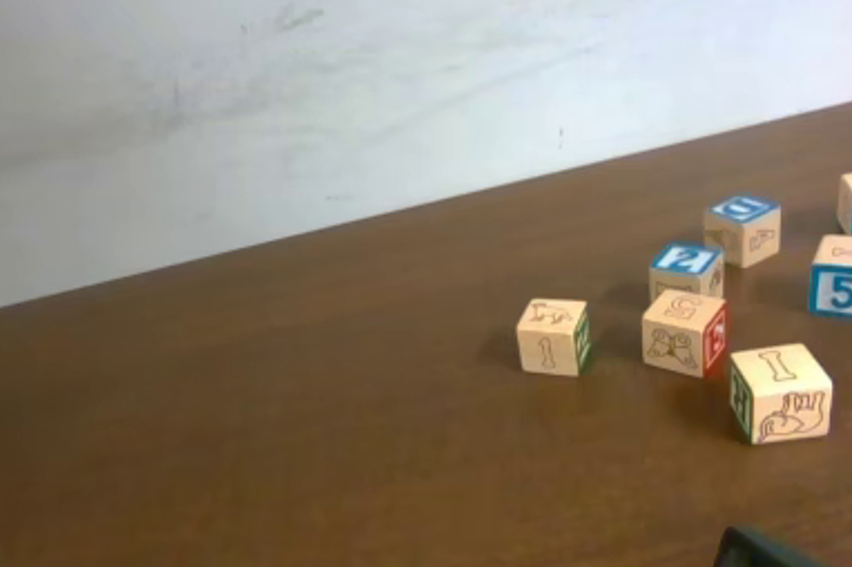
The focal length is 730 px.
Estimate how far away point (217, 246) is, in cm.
64.0
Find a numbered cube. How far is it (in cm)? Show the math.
Position in the image: (783, 389)
Opposite edges: (775, 346), (787, 439)
Apparent size = √((787 - 775)² + (439 - 346)²) = 94 px
Real size ≈ 4.1 cm
Depth = focal length · real size / apparent size = 730 · 4.1 / 94 = 31.8 cm
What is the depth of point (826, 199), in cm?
47.2
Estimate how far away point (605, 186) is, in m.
0.570
